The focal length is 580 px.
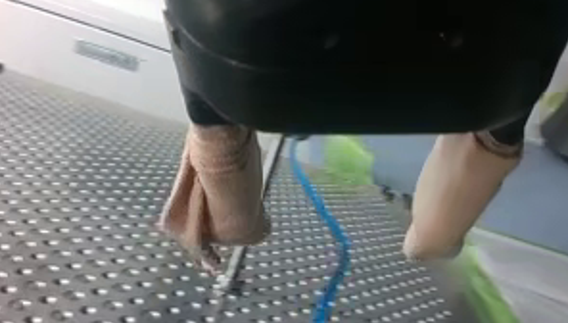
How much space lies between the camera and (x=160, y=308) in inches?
12.69

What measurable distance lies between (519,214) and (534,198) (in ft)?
0.328

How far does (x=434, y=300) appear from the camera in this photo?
1.509ft

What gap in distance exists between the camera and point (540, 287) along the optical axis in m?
0.598

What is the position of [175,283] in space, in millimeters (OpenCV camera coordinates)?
(-66, 74, 354)

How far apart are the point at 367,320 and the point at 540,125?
111.5 centimetres

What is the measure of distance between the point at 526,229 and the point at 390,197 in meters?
0.241

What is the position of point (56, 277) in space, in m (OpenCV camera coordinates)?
(-0.123, 0.063, 0.320)

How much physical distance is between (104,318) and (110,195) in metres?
0.167

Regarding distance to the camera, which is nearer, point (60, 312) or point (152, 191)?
point (60, 312)

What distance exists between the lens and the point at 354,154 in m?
0.794

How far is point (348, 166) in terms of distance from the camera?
2.601 ft

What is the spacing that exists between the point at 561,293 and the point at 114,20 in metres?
0.902

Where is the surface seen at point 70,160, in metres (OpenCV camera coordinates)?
(-0.178, 0.000, 0.496)

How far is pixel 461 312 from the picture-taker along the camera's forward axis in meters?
0.455

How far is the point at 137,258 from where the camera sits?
371 millimetres

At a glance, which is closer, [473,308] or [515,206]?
[473,308]

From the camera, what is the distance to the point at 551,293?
0.592 metres

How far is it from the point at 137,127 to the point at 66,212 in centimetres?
26.7

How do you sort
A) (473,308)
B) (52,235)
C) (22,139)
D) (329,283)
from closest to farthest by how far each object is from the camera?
1. (52,235)
2. (329,283)
3. (473,308)
4. (22,139)

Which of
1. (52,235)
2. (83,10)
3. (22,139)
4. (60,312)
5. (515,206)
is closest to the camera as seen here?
(60,312)

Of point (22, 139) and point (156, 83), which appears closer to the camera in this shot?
point (22, 139)

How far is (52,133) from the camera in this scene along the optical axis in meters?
0.547
